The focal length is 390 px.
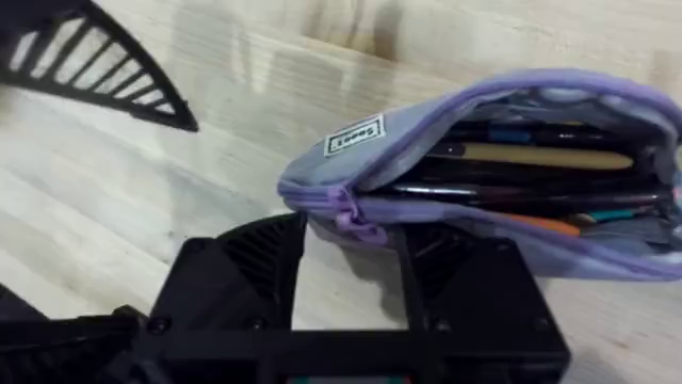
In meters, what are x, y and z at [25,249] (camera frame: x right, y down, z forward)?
(-0.360, 0.070, 0.436)

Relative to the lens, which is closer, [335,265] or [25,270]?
[335,265]

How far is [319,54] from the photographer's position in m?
0.295

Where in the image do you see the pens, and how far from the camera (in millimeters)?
[533,160], 223 millimeters

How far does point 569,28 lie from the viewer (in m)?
0.236

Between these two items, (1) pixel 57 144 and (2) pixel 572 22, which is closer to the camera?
(2) pixel 572 22

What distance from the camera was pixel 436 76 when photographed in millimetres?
265

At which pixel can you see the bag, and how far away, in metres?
[481,182], 0.223 metres

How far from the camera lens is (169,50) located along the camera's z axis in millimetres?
346

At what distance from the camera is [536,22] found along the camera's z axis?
0.242 meters

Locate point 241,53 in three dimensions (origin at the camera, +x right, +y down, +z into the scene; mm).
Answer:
(-86, -109, 319)

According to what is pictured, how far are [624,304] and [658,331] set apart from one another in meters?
0.022

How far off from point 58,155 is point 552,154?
18.05 inches

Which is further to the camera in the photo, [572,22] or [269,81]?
[269,81]

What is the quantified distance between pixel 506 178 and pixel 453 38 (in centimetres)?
10.3

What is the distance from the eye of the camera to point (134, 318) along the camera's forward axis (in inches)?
7.12

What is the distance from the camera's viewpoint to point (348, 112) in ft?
0.949

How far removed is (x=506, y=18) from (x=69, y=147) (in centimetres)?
42.1

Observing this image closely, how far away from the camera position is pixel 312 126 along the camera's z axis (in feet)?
0.986
